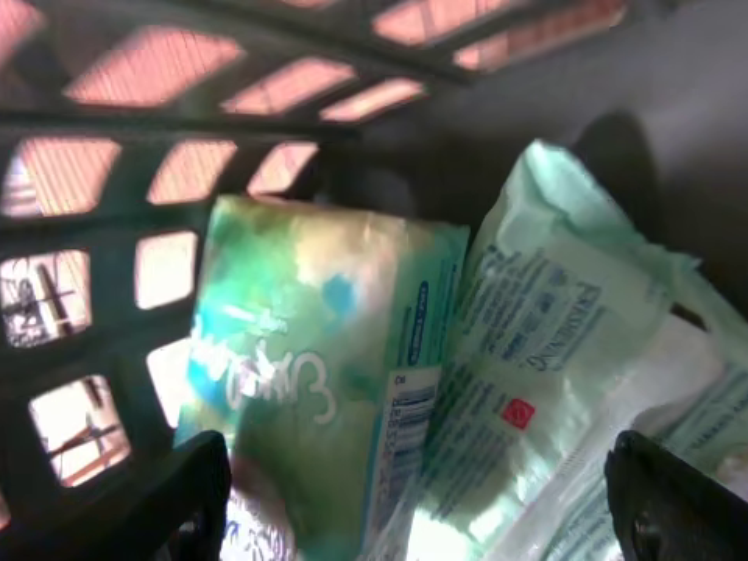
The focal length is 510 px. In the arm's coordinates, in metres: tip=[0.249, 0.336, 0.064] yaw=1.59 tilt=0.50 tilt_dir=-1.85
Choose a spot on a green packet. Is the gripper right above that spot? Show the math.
Green packet: pixel (309, 374)
Where the gripper would land: (409, 460)
Offset right in the image ~ -0.014 m
Offset up in the image ~ 0.020 m
Image right, in the arm's axes = (cos(yaw), sin(yaw)) = (cos(1.59), sin(1.59)) = (-0.019, 1.000)
Image up, in the arm's axes = (-sin(yaw), cos(yaw)) = (-1.000, -0.019)
Move = offset right * image right + offset up * image up = -0.014 * (-0.019, 1.000) + 0.020 * (-1.000, -0.019) = (-0.020, -0.014) m
Goal = tip + move = (0.249, 0.336) + (-0.020, -0.014) = (0.229, 0.322) m
Length of the move = sqrt((-0.020)**2 + (-0.014)**2) = 0.024 m
Lined up (within 0.02 m)? 0.024 >= 0.02, so no
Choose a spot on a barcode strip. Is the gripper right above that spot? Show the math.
Barcode strip: pixel (407, 429)
Where the gripper would land: (409, 460)
Offset right in the image ~ 0.001 m
Offset up in the image ~ 0.010 m
Image right, in the arm's axes = (cos(yaw), sin(yaw)) = (cos(1.59), sin(1.59)) = (-0.019, 1.000)
Image up, in the arm's axes = (-sin(yaw), cos(yaw)) = (-1.000, -0.019)
Move = offset right * image right + offset up * image up = 0.001 * (-0.019, 1.000) + 0.010 * (-1.000, -0.019) = (-0.010, 0.001) m
Goal = tip + move = (0.249, 0.336) + (-0.010, 0.001) = (0.239, 0.337) m
Length of the move = sqrt((-0.010)**2 + 0.001**2) = 0.010 m
Lined up (within 0.02 m)? 0.010 < 0.02, so yes
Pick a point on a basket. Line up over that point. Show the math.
Basket: pixel (84, 204)
Where the gripper would land: (409, 460)
Offset right in the image ~ -0.052 m
Offset up in the image ~ 0.047 m
Image right, in the arm's axes = (cos(yaw), sin(yaw)) = (cos(1.59), sin(1.59)) = (-0.019, 1.000)
Image up, in the arm's axes = (-sin(yaw), cos(yaw)) = (-1.000, -0.019)
Move = offset right * image right + offset up * image up = -0.052 * (-0.019, 1.000) + 0.047 * (-1.000, -0.019) = (-0.046, -0.053) m
Goal = tip + move = (0.249, 0.336) + (-0.046, -0.053) = (0.203, 0.283) m
Length of the move = sqrt((-0.046)**2 + (-0.053)**2) = 0.070 m
Lined up to begin with (within 0.02 m)? 0.070 >= 0.02, so no
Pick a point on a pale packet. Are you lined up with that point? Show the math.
Pale packet: pixel (566, 343)
Where the gripper would land: (409, 460)
Offset right in the image ~ 0.023 m
Offset up in the image ~ 0.025 m
Image right, in the arm's axes = (cos(yaw), sin(yaw)) = (cos(1.59), sin(1.59)) = (-0.019, 1.000)
Image up, in the arm's axes = (-sin(yaw), cos(yaw)) = (-1.000, -0.019)
Move = offset right * image right + offset up * image up = 0.023 * (-0.019, 1.000) + 0.025 * (-1.000, -0.019) = (-0.025, 0.023) m
Goal = tip + move = (0.249, 0.336) + (-0.025, 0.023) = (0.224, 0.359) m
Length of the move = sqrt((-0.025)**2 + 0.023**2) = 0.034 m
Lined up (within 0.02 m)? 0.034 >= 0.02, so no
